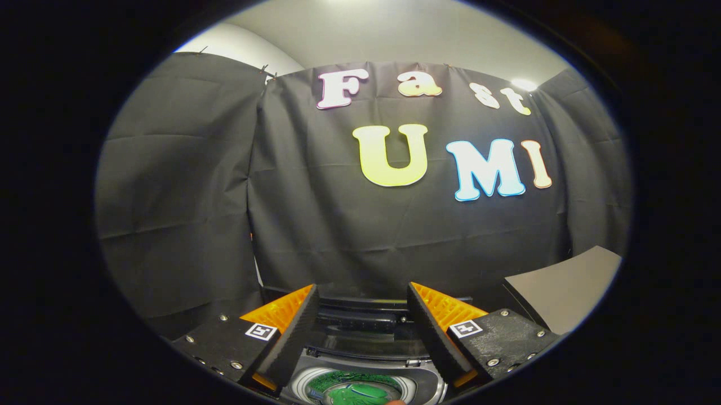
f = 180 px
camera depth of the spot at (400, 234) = 70.4 centimetres.
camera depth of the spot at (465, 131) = 70.1 centimetres.
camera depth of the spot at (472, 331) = 5.6 centimetres.
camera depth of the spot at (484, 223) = 67.2 centimetres.
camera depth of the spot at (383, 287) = 69.1 centimetres.
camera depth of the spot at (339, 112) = 75.0 centimetres.
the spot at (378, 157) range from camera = 73.6 centimetres.
